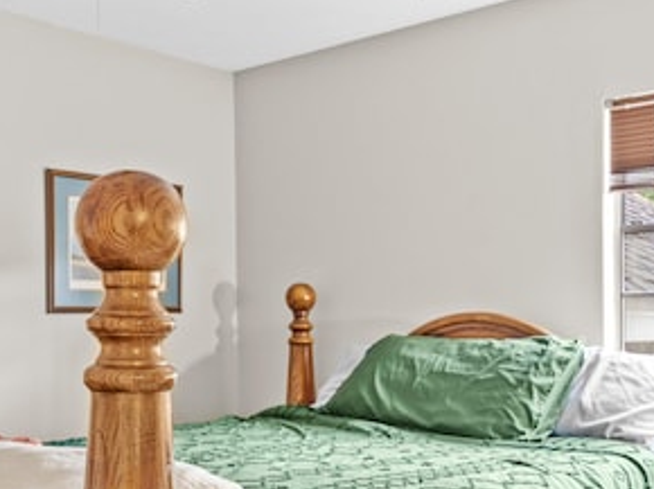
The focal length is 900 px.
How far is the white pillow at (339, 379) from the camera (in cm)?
339.1
